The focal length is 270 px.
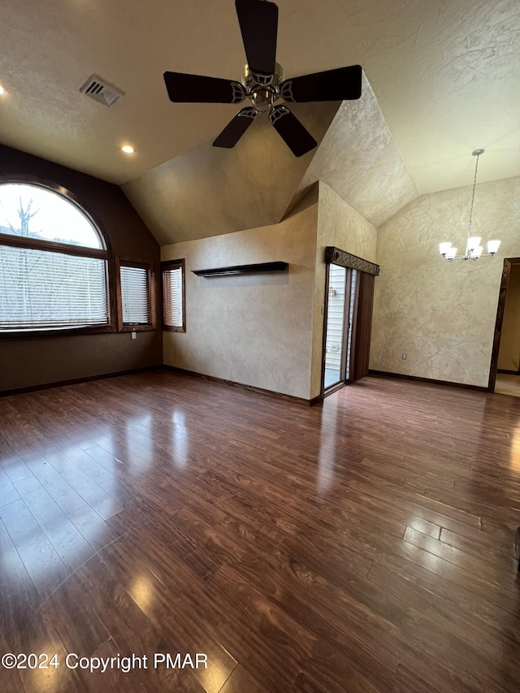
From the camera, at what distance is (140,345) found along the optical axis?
224 inches

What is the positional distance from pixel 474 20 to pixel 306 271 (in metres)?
2.43

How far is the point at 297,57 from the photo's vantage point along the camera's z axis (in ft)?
7.43

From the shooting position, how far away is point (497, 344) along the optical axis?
4.46 metres

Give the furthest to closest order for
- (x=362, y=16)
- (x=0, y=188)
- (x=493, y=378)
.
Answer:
(x=493, y=378) > (x=0, y=188) > (x=362, y=16)

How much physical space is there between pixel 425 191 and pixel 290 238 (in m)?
3.02

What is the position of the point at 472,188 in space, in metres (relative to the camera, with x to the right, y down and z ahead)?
(3.63, -2.69, 4.56)

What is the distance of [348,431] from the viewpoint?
311 cm

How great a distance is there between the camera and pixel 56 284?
4453 millimetres

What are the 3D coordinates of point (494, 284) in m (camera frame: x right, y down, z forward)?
(3.93, -1.04, 4.48)

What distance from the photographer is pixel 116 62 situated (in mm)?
2373

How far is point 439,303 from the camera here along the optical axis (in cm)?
496

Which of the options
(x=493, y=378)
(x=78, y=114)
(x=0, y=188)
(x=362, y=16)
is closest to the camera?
(x=362, y=16)

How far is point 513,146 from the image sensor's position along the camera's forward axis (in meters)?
3.45

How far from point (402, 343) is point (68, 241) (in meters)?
6.41

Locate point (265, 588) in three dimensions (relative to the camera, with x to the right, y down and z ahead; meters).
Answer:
(0.03, 1.22, 1.34)

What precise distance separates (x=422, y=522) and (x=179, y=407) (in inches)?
119

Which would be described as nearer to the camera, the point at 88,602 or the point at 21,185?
the point at 88,602

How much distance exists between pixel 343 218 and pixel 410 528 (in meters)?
4.05

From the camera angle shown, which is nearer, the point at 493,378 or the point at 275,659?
the point at 275,659

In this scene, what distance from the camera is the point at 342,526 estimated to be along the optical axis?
175 centimetres

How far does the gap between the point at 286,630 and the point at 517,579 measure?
4.18ft

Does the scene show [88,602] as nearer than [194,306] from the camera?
Yes
